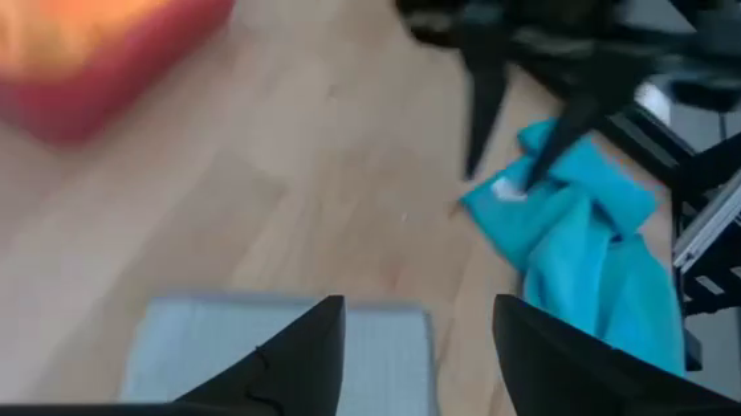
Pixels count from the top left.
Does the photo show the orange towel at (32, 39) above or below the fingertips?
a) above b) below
a
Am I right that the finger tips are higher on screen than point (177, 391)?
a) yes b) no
a
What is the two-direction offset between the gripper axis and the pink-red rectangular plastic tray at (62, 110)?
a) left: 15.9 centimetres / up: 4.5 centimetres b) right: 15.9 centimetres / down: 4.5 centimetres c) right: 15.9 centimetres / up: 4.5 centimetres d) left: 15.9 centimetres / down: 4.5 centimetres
a
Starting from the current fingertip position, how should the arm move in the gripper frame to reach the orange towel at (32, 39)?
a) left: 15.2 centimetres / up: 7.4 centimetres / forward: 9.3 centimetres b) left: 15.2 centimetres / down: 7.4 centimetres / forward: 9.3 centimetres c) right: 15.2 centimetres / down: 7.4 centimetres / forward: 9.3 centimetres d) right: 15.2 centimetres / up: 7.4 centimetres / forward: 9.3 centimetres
a
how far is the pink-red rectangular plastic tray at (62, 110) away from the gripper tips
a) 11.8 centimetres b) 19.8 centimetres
b
